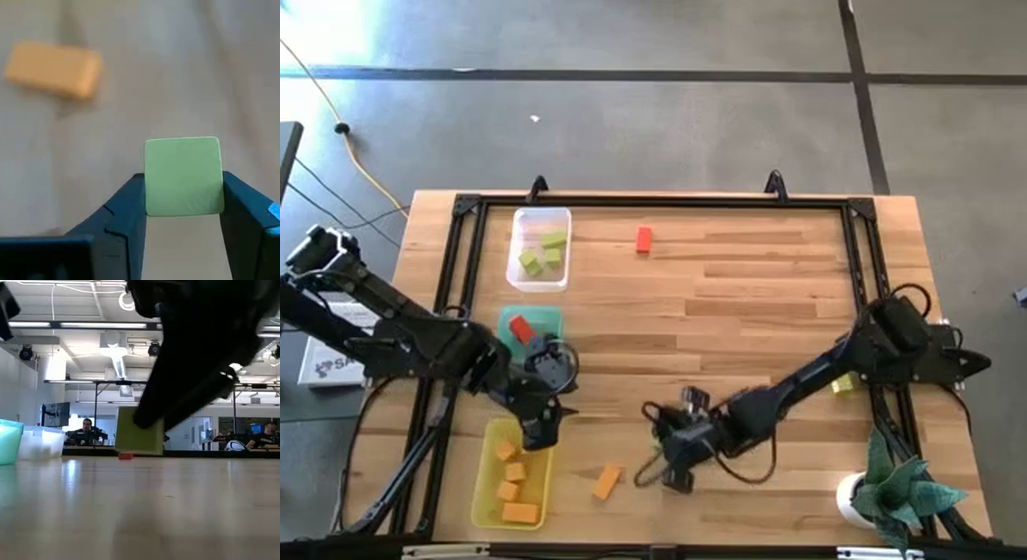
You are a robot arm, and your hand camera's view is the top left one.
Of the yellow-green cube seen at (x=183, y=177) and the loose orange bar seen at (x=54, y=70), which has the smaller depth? yellow-green cube
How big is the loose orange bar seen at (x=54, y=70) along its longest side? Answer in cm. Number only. 6.7
